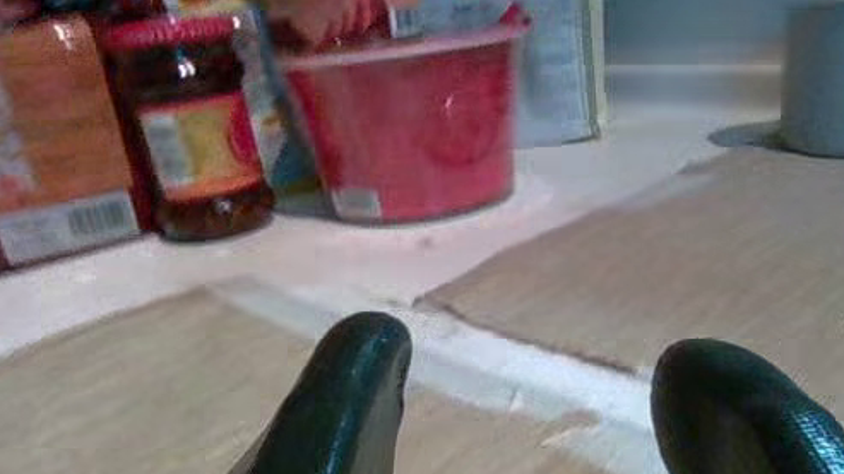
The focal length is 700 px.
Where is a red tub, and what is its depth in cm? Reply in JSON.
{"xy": [408, 118], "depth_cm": 32.9}
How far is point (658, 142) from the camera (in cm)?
46.0
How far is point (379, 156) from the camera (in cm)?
33.9
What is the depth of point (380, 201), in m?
0.350
